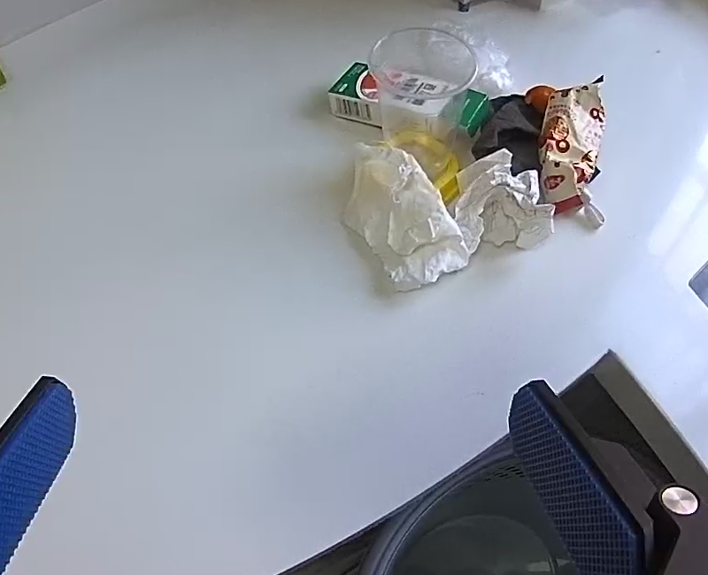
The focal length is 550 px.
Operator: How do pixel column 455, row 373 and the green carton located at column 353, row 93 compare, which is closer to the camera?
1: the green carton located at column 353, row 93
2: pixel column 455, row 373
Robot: 2
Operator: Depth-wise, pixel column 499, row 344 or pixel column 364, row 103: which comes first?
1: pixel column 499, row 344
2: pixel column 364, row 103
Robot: 1
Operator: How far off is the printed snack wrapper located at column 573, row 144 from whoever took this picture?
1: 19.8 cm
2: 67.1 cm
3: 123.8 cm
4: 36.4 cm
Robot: 4
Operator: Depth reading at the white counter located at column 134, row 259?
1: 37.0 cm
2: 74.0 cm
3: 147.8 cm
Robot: 1
